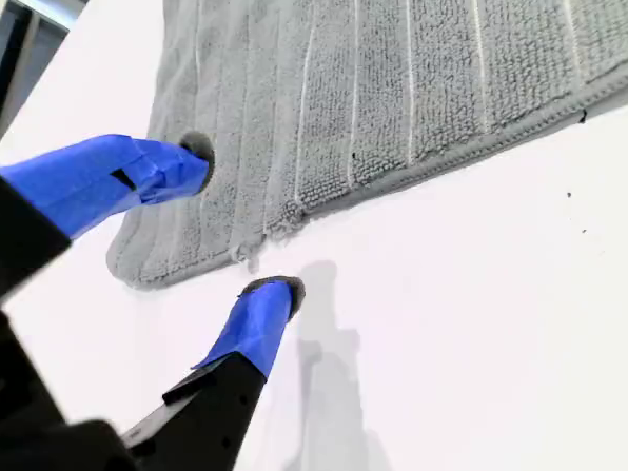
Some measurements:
**Which one's further back, the spot at pixel (504,89) or the spot at pixel (296,248)? Reply in plain English.**
The spot at pixel (296,248), I'd say.

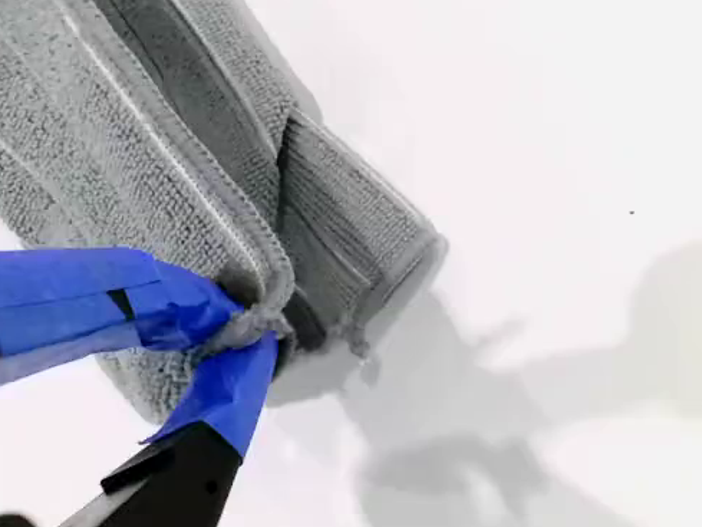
**Which one's further back, the spot at pixel (266,119) or the spot at pixel (626,73)? Reply in plain English.**
The spot at pixel (266,119), I'd say.

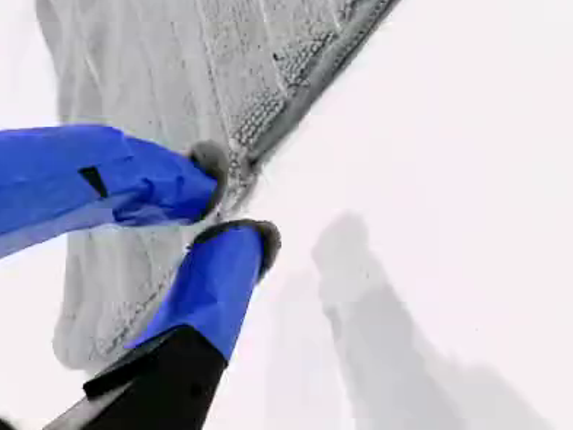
**Which one's further back, the spot at pixel (47,26) or the spot at pixel (61,394)? Reply in plain English.**
The spot at pixel (47,26), I'd say.

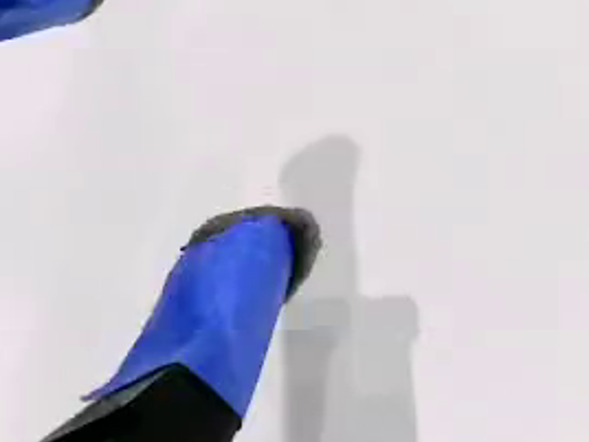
**Which one's further back, the spot at pixel (187,166) or the spot at pixel (324,133)? Reply in plain English.**
The spot at pixel (187,166), I'd say.

